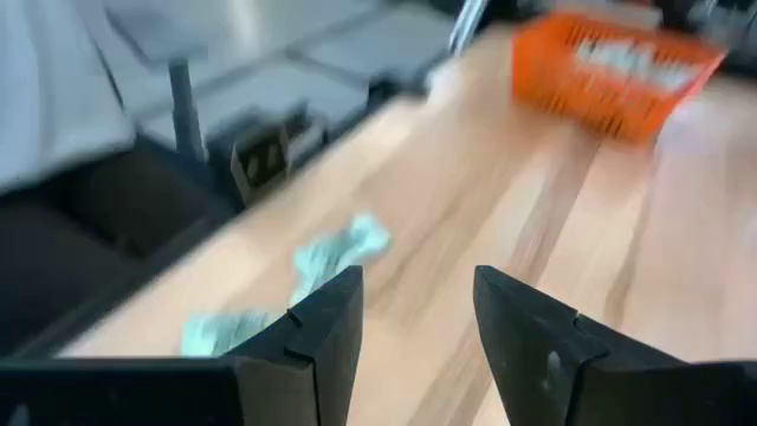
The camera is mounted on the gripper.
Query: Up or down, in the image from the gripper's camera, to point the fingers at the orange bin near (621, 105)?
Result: up
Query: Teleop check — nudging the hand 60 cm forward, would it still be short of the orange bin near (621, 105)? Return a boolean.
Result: false
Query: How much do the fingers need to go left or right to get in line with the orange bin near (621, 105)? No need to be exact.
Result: right: 19 cm
